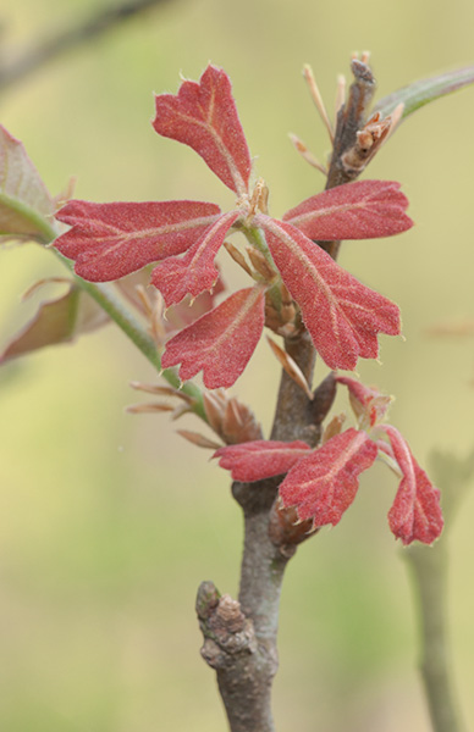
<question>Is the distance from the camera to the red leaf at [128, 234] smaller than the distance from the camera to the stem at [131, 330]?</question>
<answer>Yes</answer>
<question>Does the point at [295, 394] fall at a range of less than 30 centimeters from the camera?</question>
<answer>Yes</answer>
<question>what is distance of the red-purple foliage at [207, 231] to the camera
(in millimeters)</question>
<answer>137</answer>
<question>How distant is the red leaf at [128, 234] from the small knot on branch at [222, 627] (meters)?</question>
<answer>0.051</answer>
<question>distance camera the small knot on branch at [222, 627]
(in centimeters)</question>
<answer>15.5</answer>
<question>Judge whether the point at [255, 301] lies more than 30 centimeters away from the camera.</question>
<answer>No</answer>
